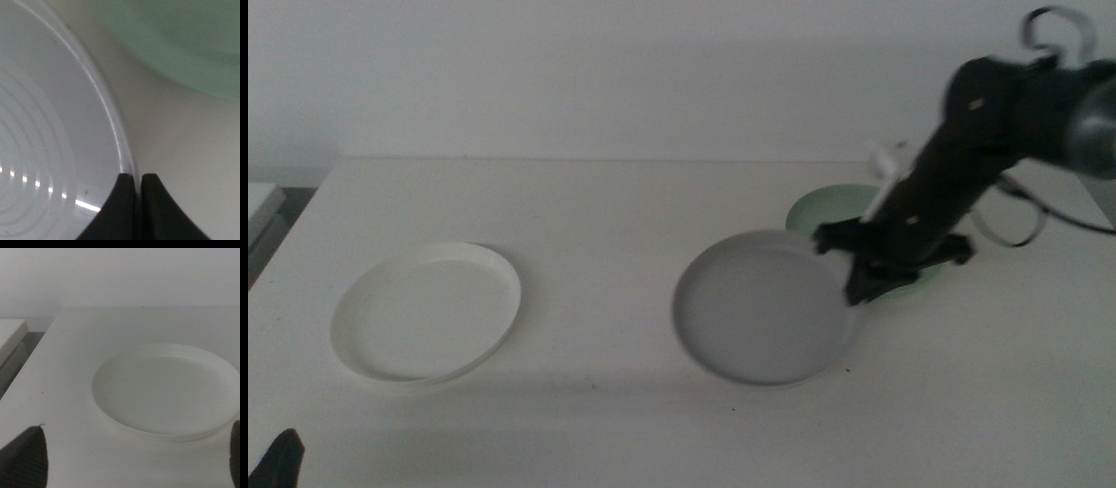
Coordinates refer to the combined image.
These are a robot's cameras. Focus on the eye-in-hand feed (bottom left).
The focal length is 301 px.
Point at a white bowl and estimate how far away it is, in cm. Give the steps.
Position in the image: (168, 392)
Edge pixels: (98, 369), (239, 410)
Apparent size = sqrt((239 - 98)**2 + (410 - 369)**2) = 147 px
Real size ~ 18.5 cm
Depth = focal length * real size / apparent size = 301 * 18.5 / 147 = 37.9 cm
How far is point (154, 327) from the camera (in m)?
0.541
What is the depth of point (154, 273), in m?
0.571
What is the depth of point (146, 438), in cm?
31.4
